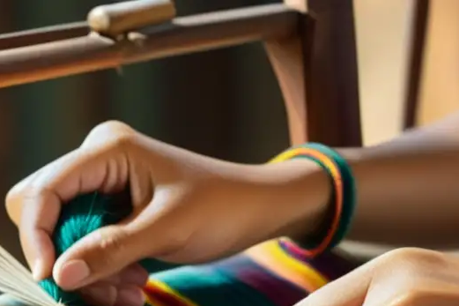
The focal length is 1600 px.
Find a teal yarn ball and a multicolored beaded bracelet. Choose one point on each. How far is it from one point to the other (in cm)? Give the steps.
Teal yarn ball: at (85, 225), depth ≈ 76.0 cm
Multicolored beaded bracelet: at (338, 197), depth ≈ 83.2 cm
Gap across the image ≈ 12.8 cm
Depth gap = 83.2 - 76.0 = 7.2 cm
Straight-line distance = sqrt(gap across the image^2 + depth gap^2) = sqrt(12.8^2 + 7.2^2) = 14.7 cm
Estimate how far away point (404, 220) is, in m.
0.87
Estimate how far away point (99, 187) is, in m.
0.78
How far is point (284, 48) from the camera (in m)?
0.88
